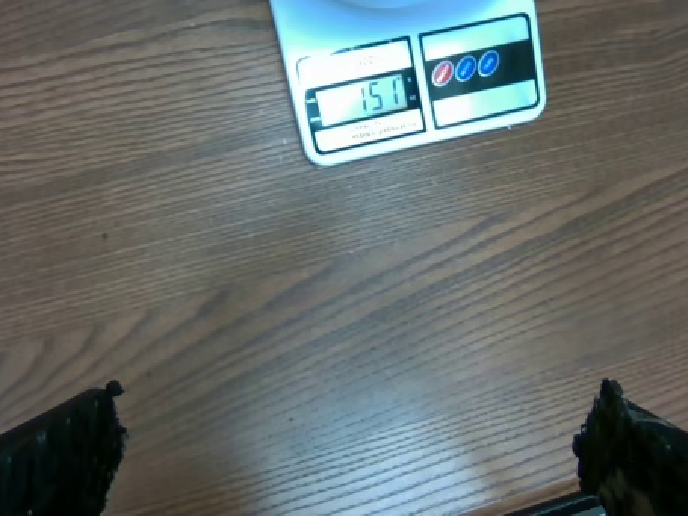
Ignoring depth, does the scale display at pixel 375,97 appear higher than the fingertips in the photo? Yes.
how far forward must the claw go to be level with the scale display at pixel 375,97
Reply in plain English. The forward offset of the scale display at pixel 375,97 from the gripper's fingertips along the approach axis is 23.0 centimeters.
